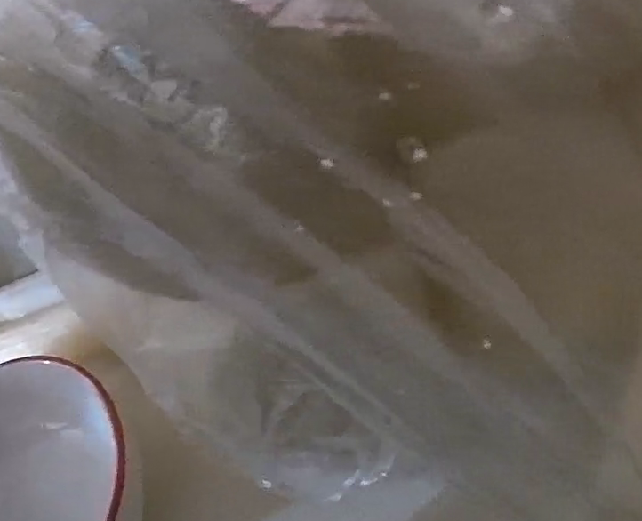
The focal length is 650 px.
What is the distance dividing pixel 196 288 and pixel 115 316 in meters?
0.03

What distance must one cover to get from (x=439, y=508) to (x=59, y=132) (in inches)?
4.94

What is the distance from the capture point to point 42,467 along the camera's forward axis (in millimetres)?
181

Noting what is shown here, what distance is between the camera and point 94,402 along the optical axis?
178 mm

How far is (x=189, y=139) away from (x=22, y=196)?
0.03 meters

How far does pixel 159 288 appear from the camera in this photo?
115 mm

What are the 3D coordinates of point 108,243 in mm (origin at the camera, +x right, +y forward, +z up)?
(-36, 107, 3)

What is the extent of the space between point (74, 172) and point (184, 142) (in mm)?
18

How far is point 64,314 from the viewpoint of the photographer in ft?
0.69

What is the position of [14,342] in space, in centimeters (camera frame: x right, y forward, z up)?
(-10.6, 21.0, -2.7)

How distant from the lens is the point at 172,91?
3.56 inches

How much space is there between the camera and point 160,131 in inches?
3.71

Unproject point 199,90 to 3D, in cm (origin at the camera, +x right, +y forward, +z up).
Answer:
(-1.6, 9.1, 2.5)

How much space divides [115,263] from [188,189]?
0.02m

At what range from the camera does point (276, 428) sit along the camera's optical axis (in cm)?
14.1

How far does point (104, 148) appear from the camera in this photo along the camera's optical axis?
95 mm

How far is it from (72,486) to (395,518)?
0.316 ft

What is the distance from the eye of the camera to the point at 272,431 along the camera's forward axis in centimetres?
14.2
